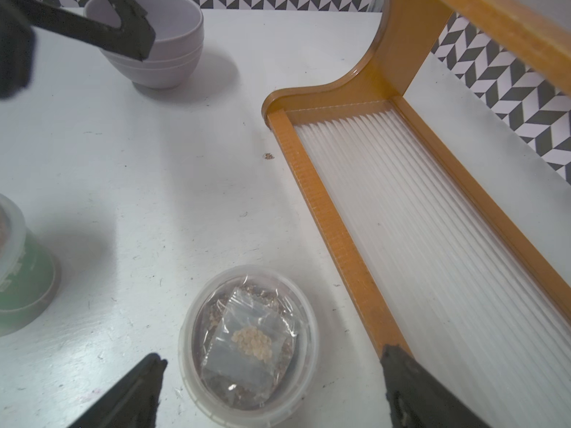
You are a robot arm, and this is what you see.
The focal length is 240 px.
Q1. From fingertips to the green-labelled cup at (x=15, y=279), what's the distance? Use cm. Digits only.
A1. 14.8

